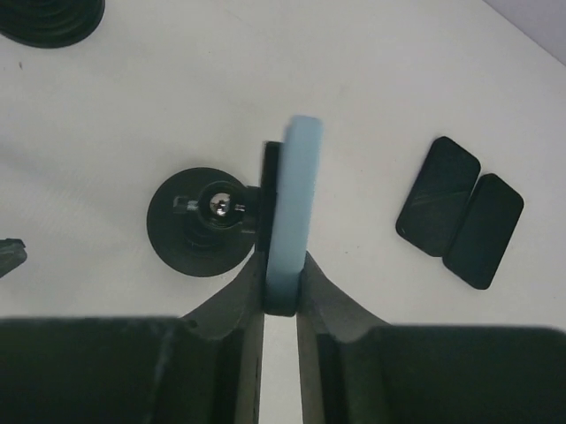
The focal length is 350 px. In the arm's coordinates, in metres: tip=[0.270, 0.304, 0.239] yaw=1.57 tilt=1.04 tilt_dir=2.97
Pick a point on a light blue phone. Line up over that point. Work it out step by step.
Light blue phone: at (294, 194)
Going straight down, the gripper lands at: (222, 261)
Error right in the image ≈ -0.004 m
Error up in the image ≈ 0.020 m
Image right, in the arm's axes = (cos(yaw), sin(yaw)) = (cos(1.57), sin(1.57)) = (0.001, 1.000)
Image up, in the arm's axes = (-sin(yaw), cos(yaw)) = (-1.000, 0.001)
Move = error right * image right + error up * image up = -0.004 * (0.001, 1.000) + 0.020 * (-1.000, 0.001) = (-0.020, -0.004) m
Goal = tip + move = (0.270, 0.304) + (-0.020, -0.004) = (0.250, 0.300) m
Length of the move = sqrt((-0.020)^2 + (-0.004)^2) = 0.02040 m
Already lined up (within 0.02 m)? 0.02040 >= 0.02, so no
